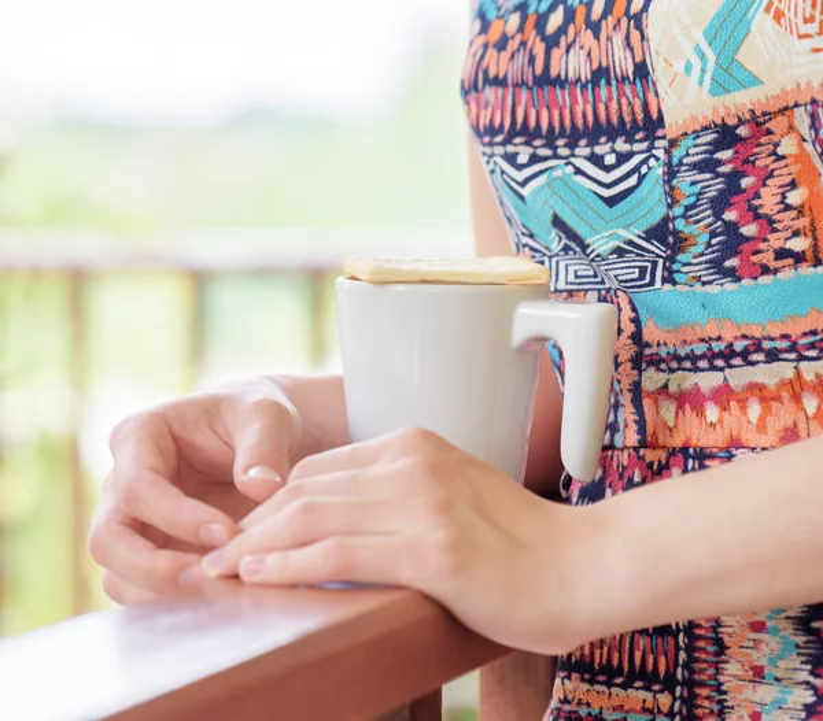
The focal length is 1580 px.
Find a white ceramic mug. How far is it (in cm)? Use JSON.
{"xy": [475, 366], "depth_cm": 63.7}
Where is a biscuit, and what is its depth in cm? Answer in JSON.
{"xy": [447, 270], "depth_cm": 63.4}
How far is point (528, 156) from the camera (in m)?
0.802
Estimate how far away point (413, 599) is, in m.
0.555
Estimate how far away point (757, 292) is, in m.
0.729
